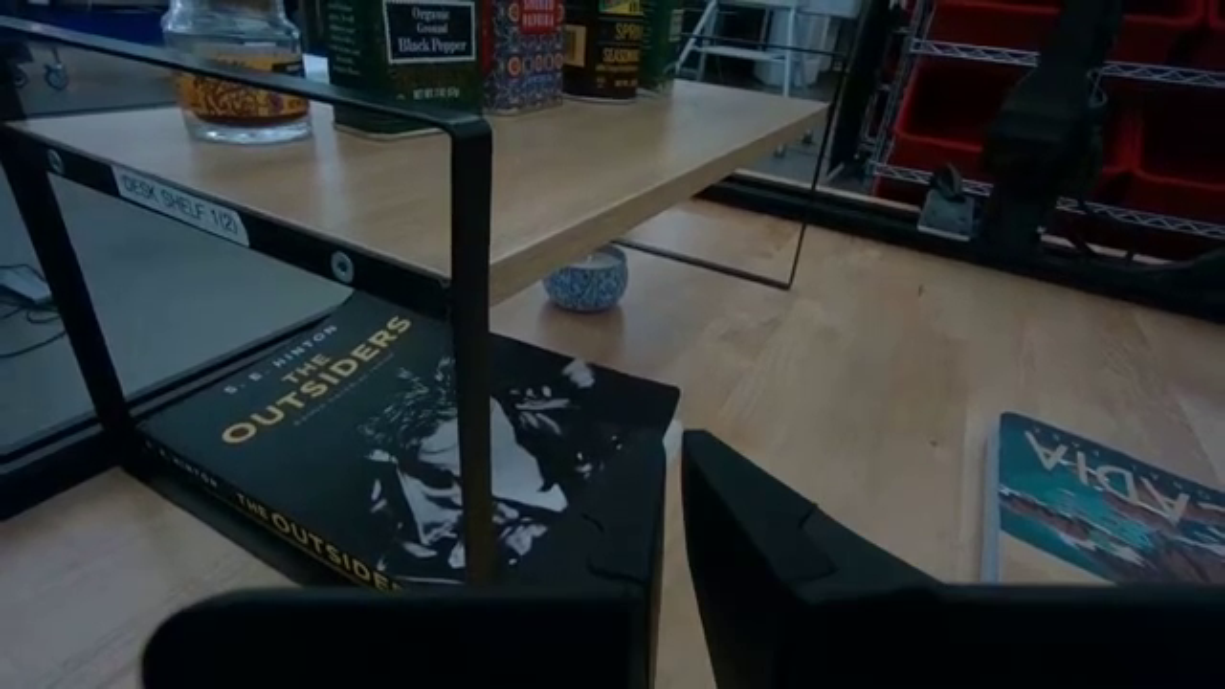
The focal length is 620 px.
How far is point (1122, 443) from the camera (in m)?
0.36
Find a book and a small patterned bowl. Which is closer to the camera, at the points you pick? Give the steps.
Book: at (316, 439), depth ≈ 27.2 cm
Small patterned bowl: at (584, 288), depth ≈ 44.2 cm
Compare the depths: 27.2 < 44.2
Closer: book
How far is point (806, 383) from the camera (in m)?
0.39
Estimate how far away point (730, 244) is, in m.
0.60
